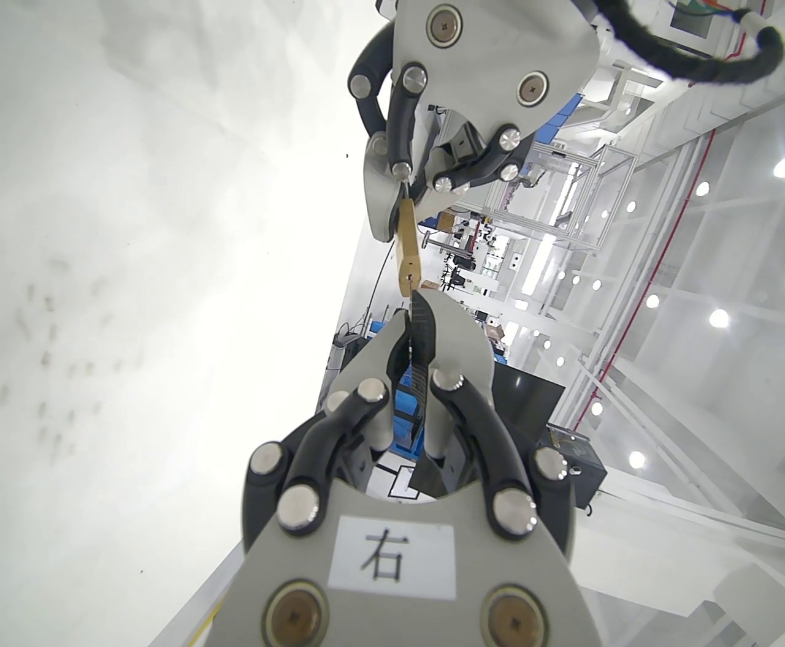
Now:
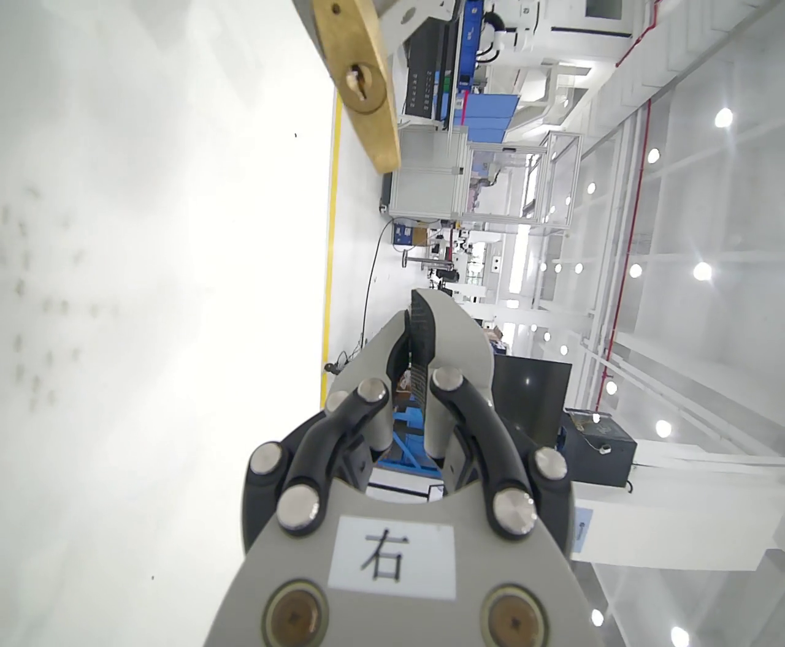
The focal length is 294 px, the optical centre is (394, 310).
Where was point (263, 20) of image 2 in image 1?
[334, 33]
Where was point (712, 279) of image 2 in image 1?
[728, 328]
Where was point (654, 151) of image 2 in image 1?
[704, 183]
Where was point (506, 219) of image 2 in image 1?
[535, 224]
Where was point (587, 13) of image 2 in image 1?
[672, 24]
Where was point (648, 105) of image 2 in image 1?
[711, 135]
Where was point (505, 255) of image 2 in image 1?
[526, 255]
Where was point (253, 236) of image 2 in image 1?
[283, 265]
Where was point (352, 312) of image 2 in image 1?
[363, 284]
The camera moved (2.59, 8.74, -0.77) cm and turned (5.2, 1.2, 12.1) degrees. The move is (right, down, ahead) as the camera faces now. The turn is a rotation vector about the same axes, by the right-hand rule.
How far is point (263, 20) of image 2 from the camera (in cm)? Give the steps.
In image 1: (334, 33)
Lens distortion: too large to triangulate
Depth ≈ 26.7 cm
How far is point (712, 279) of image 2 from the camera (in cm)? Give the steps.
In image 1: (728, 328)
Lens distortion: too large to triangulate
Depth ≈ 421.4 cm
